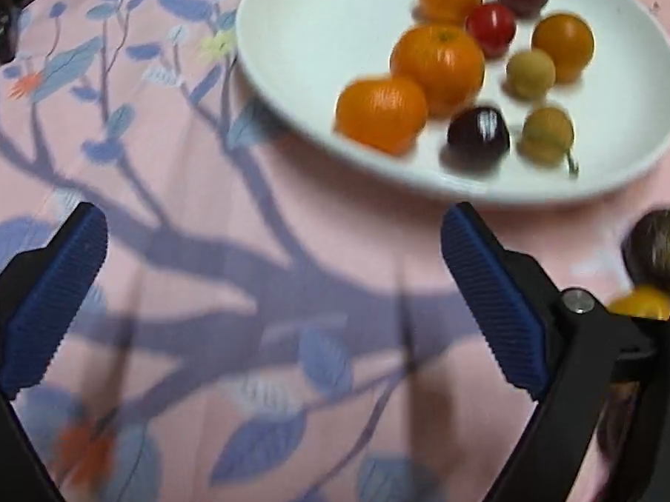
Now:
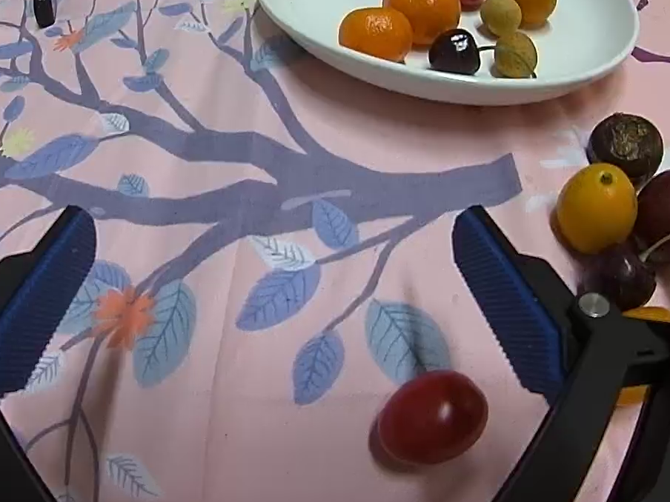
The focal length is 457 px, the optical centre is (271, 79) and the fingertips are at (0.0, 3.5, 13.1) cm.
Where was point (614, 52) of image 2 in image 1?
[664, 130]
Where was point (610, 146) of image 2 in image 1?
[651, 255]
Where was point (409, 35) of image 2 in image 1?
[423, 108]
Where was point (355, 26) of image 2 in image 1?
[356, 104]
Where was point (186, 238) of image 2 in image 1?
[149, 373]
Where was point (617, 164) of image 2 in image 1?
[658, 278]
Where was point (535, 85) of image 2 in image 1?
[575, 191]
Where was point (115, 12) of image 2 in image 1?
[78, 50]
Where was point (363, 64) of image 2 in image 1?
[366, 160]
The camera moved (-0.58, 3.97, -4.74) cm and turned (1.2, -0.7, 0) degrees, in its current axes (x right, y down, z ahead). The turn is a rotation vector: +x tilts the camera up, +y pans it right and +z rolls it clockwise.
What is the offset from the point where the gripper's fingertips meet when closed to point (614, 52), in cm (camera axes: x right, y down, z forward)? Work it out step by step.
In image 1: (664, 130)
Lens distortion: too large to triangulate
Estimated depth ≈ 19.7 cm
Right of the camera ≈ 18.7 cm
Down from the camera ≈ -1.5 cm
From the fingertips = (right, down, depth) - fingertips = (18.7, -1.5, 19.7) - (0.0, 3.5, 13.1) = (18.7, -5.0, 6.6) cm
If I closed now, would that point be between the fingertips? no
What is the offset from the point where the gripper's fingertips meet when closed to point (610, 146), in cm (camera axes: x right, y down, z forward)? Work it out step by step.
In image 1: (651, 255)
Lens distortion: too large to triangulate
Estimated depth ≈ 16.4 cm
Right of the camera ≈ 15.4 cm
Down from the camera ≈ 3.1 cm
From the fingertips = (right, down, depth) - fingertips = (15.4, 3.1, 16.4) - (0.0, 3.5, 13.1) = (15.4, -0.4, 3.3) cm
If I closed now, would that point be between the fingertips? no
